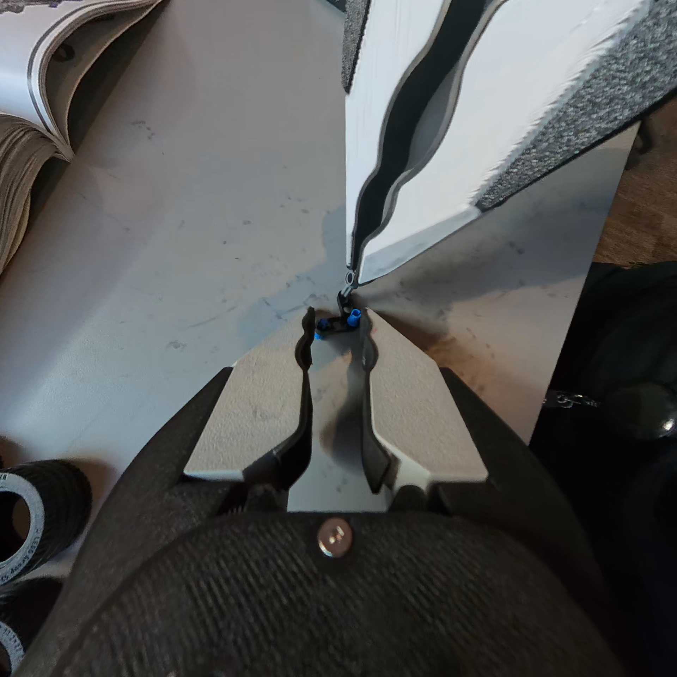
If I'm looking through this camera, how far away is the small grey connector seen at column 349, row 279? No need to be exact.
Answer: 0.14 m
What depth does the camera see the point at column 412, row 58 at? No need to be exact.
Answer: 0.08 m
How far is the open instruction booklet seen at column 40, row 81 from me, looking through this camera? No need to be exact.
Answer: 0.14 m
Does the point at column 269, row 438 appear deeper in the image than the grey table seen at column 183, row 219? Write 1 for yes and 0 for no.
Answer: 0
Looking at this photo, what's the depth of the black L-shaped beam seen at column 335, row 325? No need to be exact.
Answer: 0.15 m
Please give distance of the black L-shaped beam seen at column 335, row 325 from the point at column 412, row 58. No need to be exact.
Answer: 0.10 m
